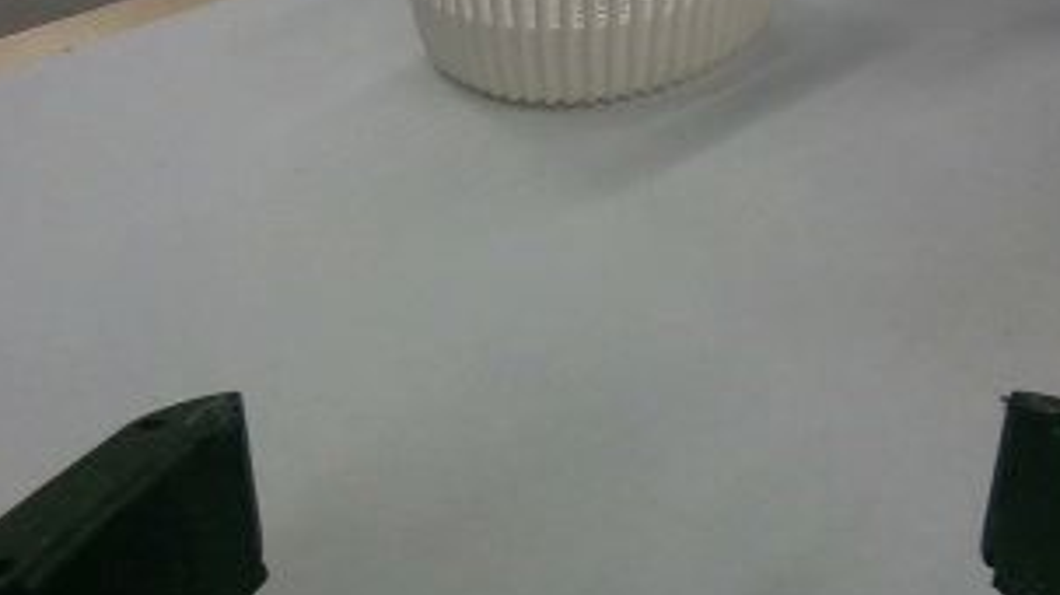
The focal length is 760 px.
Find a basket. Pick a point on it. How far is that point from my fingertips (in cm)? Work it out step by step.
Where the fingertips would meet: pixel (624, 414), depth: about 11.4 cm
Basket: pixel (561, 22), depth: about 26.0 cm
Forward = object depth - fingertip depth = 26.0 - 11.4 = 14.6 cm
Right of the fingertips: about -0.9 cm
Down from the fingertips: about -12.5 cm
Total distance = sqrt(forward^2 + right^2 + down^2) = sqrt(14.6^2 + (-0.9)^2 + (-12.5)^2) = 19.2 cm
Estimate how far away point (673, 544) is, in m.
0.166
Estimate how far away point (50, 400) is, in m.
0.204
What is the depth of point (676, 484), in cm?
17.5
